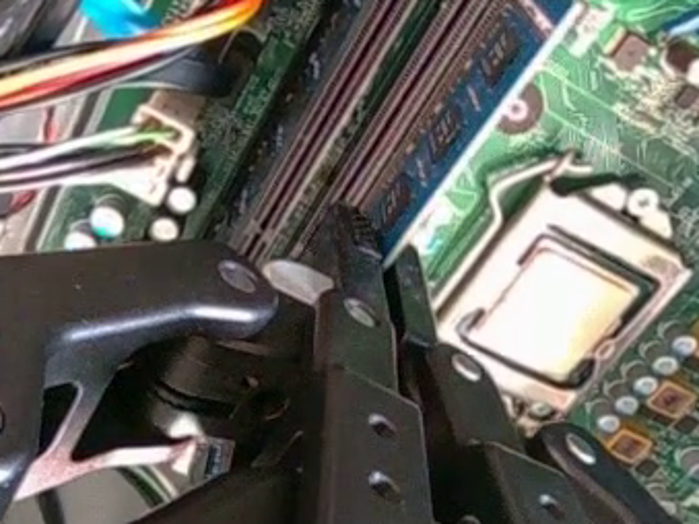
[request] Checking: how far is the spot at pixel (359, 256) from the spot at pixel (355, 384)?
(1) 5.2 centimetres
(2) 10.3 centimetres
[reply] 1
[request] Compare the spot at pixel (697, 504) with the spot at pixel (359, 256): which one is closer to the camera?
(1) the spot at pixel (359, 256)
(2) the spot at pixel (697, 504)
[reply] 1
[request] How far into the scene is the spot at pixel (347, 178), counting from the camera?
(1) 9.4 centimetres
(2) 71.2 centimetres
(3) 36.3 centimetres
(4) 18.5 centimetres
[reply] 4
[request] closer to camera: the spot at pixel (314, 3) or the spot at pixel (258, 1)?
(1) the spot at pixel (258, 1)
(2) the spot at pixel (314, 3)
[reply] 1
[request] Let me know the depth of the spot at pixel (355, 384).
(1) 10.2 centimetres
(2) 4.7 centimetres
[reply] 1
